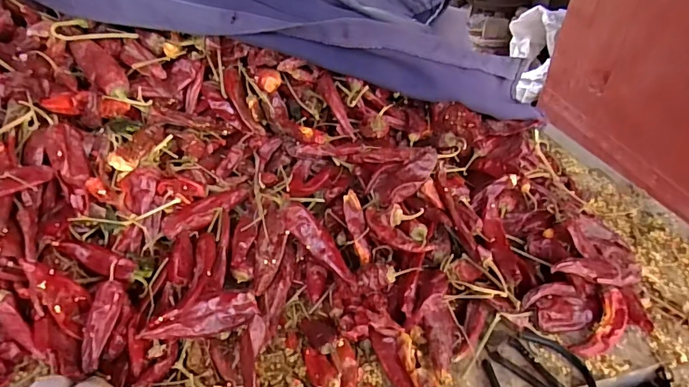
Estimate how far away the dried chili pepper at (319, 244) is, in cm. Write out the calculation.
Endpoints: (284, 209), (355, 283)
Real size ≈ 11.2 cm
Size in the image = √((355 - 284)² + (283 - 209)²) = 103 px
Focal length ≈ 460 px
Depth = focal length · real size / size in the image = 460 · 11.2 / 103 = 50.0 cm
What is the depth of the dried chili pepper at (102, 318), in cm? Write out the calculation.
Endpoints: (112, 275), (83, 371)
Real size ≈ 9.5 cm
Size in the image = √((112 - 83)² + (371 - 275)²) = 100 px
Depth = focal length · real size / size in the image = 460 · 9.5 / 100 = 43.7 cm
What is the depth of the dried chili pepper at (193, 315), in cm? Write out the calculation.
Endpoints: (141, 338), (254, 297)
Real size ≈ 12.0 cm
Size in the image = √((254 - 141)² + (338 - 297)²) = 120 px
Depth = focal length · real size / size in the image = 460 · 12.0 / 120 = 46.0 cm
